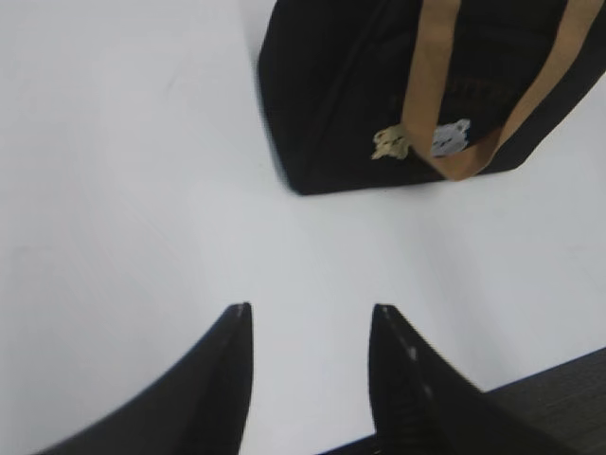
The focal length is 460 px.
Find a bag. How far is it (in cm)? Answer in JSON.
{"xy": [322, 105], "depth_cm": 28.1}
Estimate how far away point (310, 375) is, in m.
0.30
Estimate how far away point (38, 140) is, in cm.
33.8
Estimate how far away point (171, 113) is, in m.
0.37
